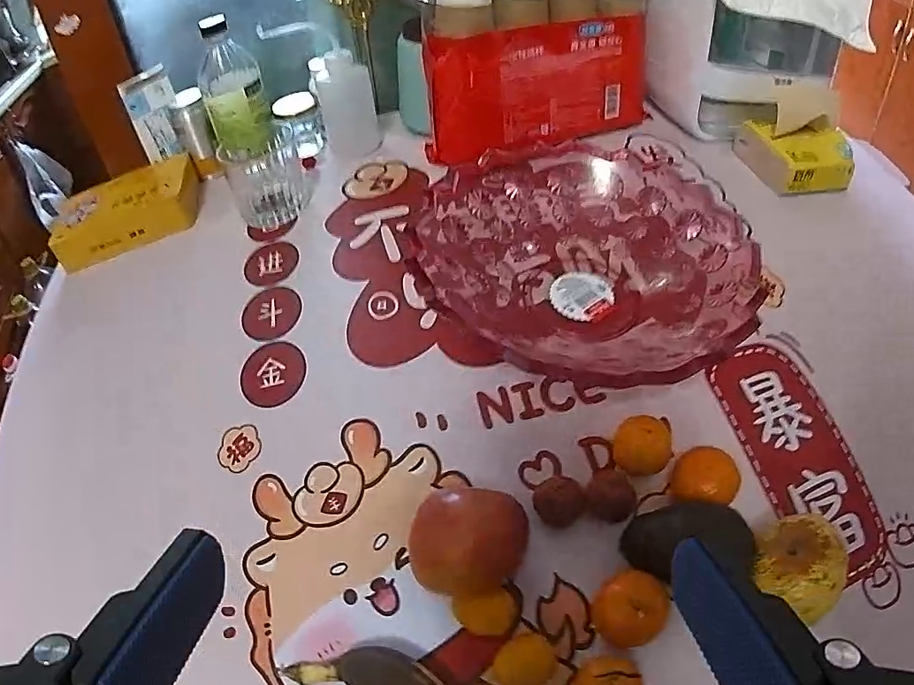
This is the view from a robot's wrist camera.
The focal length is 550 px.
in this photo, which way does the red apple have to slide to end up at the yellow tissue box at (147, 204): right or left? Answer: Left
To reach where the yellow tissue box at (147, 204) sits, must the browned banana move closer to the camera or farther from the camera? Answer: Farther
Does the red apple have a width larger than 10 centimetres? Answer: No
